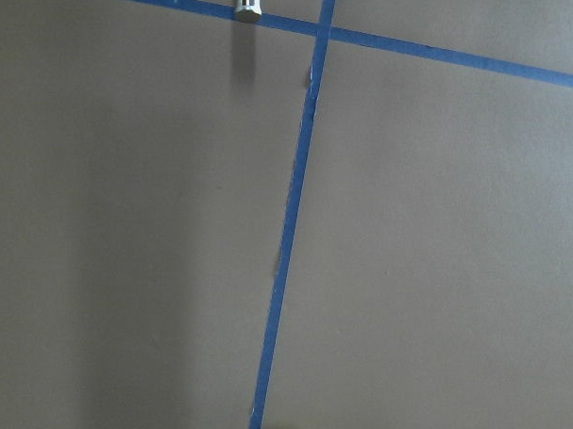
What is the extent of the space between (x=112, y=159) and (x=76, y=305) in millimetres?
122

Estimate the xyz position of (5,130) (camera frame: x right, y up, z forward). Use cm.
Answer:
(-21.9, 6.5, 34.1)

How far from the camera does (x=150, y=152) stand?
349 mm

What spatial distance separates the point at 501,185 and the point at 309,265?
0.584 ft

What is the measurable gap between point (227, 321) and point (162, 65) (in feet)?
0.702

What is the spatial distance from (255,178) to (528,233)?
0.786ft

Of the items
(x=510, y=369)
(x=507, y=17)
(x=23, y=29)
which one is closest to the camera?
(x=23, y=29)

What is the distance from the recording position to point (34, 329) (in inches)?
14.03

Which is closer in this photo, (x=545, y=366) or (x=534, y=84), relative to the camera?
(x=534, y=84)

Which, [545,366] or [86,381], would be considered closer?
[86,381]

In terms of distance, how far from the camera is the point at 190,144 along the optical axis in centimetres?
35.0

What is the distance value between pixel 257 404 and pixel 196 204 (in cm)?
17.8

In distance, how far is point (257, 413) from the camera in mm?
375

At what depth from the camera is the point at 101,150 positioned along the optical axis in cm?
34.7

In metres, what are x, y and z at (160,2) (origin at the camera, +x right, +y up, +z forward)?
(-0.098, 0.165, 0.339)

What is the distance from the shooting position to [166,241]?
0.356 m

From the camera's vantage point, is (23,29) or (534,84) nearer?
(23,29)

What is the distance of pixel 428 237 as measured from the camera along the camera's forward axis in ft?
1.212

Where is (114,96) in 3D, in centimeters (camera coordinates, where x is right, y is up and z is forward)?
(-13.5, 9.3, 34.3)

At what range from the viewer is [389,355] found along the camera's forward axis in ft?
1.237

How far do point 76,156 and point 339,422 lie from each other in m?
0.312

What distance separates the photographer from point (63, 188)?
0.347 metres

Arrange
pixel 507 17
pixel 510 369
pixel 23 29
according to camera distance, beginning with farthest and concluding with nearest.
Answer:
pixel 510 369 → pixel 507 17 → pixel 23 29
